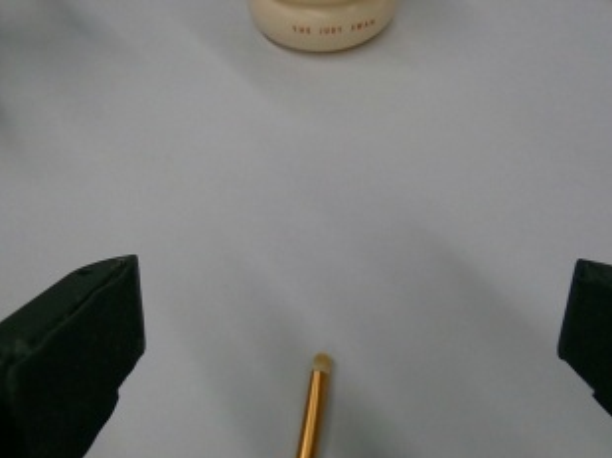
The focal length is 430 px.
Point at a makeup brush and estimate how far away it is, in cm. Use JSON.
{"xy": [320, 370], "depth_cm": 17.5}
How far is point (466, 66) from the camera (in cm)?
27.5
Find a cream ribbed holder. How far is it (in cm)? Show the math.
Position in the image: (312, 24)
Edge pixels: (257, 25), (385, 25)
Span in the image = 385 - 257 = 128 px
Physical span ≈ 8.6 cm
Depth = focal length * physical span / span in the image = 430 * 8.6 / 128 = 28.9 cm
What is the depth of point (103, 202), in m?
0.230
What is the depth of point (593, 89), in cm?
25.8
